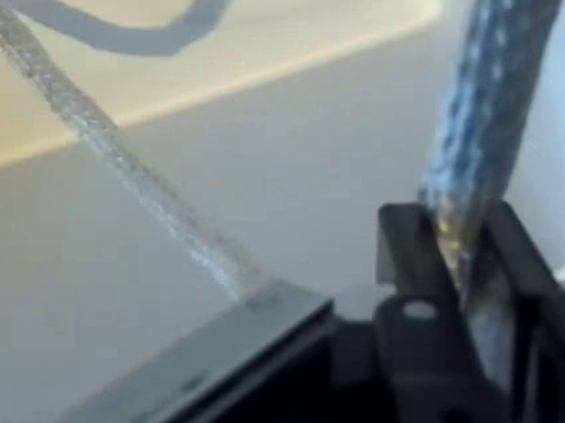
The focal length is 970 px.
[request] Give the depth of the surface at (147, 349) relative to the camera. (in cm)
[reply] About 38.2 cm
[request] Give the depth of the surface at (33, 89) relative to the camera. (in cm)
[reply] About 43.9 cm
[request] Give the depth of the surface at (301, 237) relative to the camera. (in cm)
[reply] About 40.2 cm
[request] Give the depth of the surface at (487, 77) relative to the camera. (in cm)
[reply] About 15.2 cm
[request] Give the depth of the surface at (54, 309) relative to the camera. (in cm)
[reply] About 41.1 cm
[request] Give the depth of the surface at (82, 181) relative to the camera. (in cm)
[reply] About 46.0 cm
